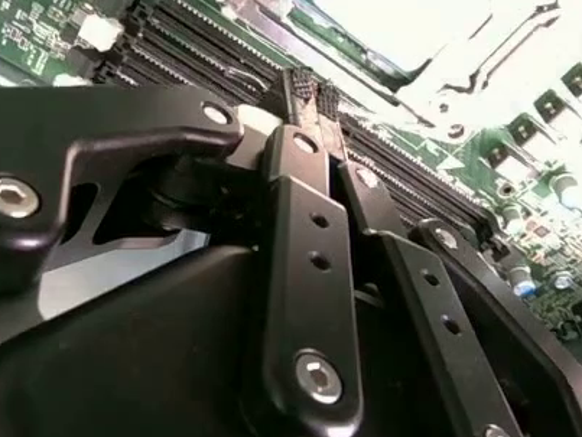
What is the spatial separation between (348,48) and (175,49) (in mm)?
50

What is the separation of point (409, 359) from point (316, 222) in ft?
0.096

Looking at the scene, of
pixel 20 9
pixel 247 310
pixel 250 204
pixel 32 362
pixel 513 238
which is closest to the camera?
pixel 32 362

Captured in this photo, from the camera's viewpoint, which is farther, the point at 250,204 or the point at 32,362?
the point at 250,204

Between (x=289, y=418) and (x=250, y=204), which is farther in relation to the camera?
(x=250, y=204)

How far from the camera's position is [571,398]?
0.335ft

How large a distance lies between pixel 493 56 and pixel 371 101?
36 mm

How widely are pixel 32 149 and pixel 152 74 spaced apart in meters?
0.093

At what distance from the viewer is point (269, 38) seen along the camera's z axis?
0.164m

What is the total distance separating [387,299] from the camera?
0.105 meters

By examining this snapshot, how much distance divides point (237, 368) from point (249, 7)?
4.48 inches

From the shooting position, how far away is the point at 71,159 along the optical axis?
8.7cm

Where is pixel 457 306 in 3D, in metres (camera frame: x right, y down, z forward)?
(0.030, 0.016, 0.104)

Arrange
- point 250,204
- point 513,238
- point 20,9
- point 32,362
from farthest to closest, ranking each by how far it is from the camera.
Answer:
point 513,238, point 20,9, point 250,204, point 32,362

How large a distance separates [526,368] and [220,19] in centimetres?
11.8

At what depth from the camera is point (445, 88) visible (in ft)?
0.561

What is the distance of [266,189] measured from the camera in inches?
4.38

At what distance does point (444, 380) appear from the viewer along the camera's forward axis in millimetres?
84

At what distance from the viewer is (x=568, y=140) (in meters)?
0.186

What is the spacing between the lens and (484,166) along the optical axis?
19.4 centimetres

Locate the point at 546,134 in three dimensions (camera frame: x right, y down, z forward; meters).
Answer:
(0.079, -0.026, 0.183)

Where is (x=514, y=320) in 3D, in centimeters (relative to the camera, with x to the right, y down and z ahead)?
(4.5, 2.1, 11.7)

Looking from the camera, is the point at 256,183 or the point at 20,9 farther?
the point at 20,9
